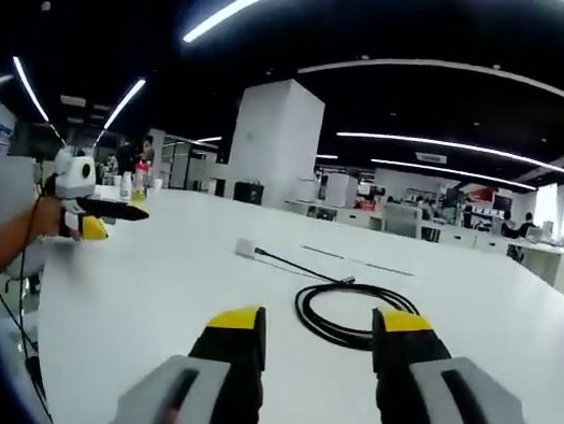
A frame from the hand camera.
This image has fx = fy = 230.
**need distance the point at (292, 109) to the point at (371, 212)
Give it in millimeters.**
About 1933 millimeters.

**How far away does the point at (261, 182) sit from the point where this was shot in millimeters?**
About 3347 millimeters.

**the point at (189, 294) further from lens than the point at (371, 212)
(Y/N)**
N.

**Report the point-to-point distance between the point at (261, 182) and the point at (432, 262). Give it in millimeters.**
About 2959 millimeters.

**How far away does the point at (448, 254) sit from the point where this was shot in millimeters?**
About 662 millimeters.

